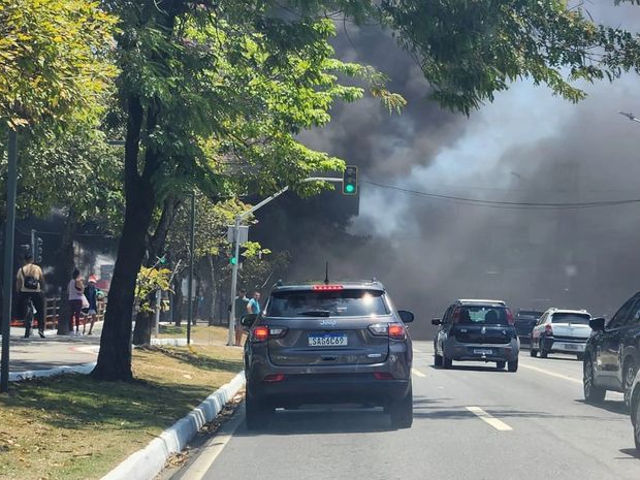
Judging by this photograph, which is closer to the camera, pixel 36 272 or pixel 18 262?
pixel 36 272

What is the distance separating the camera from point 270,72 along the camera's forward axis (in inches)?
668

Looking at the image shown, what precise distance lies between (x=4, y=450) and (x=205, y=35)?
11632 mm

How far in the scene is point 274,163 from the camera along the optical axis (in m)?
21.5

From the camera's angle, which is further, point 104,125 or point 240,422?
point 104,125

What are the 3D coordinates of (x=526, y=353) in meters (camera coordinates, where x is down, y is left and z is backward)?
(4.43, -8.08, -41.86)

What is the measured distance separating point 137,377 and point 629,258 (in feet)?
178

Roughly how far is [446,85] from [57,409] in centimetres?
675

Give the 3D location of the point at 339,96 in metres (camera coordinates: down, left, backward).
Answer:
(-3.20, -0.43, -23.91)

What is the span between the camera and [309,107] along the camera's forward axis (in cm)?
2067

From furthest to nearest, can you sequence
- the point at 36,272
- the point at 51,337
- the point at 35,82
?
the point at 51,337 → the point at 36,272 → the point at 35,82

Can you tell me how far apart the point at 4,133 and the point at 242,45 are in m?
5.38

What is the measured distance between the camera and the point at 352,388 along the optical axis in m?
12.1

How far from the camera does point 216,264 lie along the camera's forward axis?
56430 mm

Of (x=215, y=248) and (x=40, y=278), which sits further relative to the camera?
(x=215, y=248)

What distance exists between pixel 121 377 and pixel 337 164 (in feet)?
36.0

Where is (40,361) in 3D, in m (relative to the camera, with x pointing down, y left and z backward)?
(2.02, 4.64, -17.81)

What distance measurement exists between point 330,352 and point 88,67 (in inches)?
184

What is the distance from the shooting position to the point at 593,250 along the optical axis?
2683 inches

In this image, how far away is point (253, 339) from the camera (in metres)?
12.4

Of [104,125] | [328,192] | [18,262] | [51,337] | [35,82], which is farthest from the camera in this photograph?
[328,192]

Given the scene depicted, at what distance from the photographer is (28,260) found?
75.6 feet

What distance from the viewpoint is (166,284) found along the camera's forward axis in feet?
79.5
